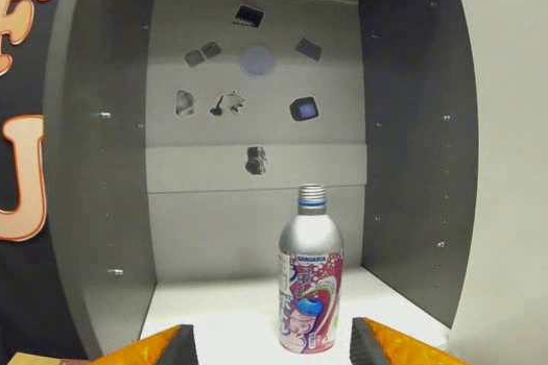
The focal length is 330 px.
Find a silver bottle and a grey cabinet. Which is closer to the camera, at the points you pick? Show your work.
Silver bottle: pixel (310, 276), depth ≈ 30.2 cm
Grey cabinet: pixel (96, 214), depth ≈ 26.6 cm
Compare the depths: 26.6 < 30.2
Closer to the camera: grey cabinet
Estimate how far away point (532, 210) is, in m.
0.218
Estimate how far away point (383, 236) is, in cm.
51.1
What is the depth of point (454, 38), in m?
0.314
